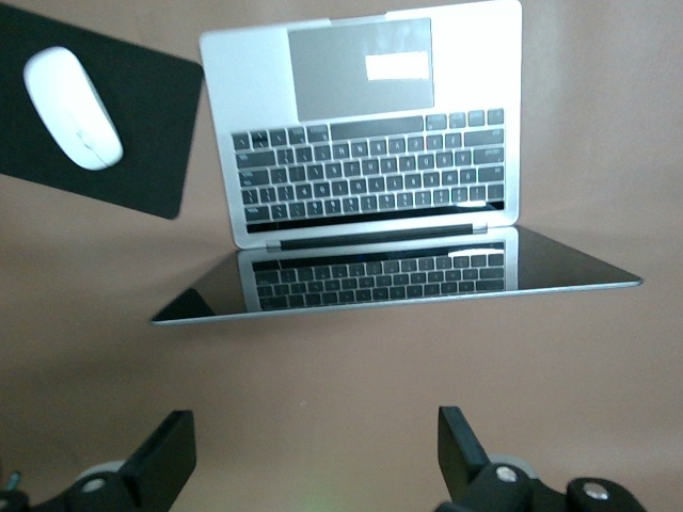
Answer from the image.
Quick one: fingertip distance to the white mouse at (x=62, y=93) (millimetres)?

It measures 408 mm.

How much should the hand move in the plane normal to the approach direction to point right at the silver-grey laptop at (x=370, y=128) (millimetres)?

Shift 36 mm right and 171 mm up.

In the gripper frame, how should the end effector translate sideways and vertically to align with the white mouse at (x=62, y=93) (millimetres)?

Shift 259 mm left and 201 mm up.

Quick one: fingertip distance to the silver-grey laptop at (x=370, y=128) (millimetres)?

It measures 315 mm.

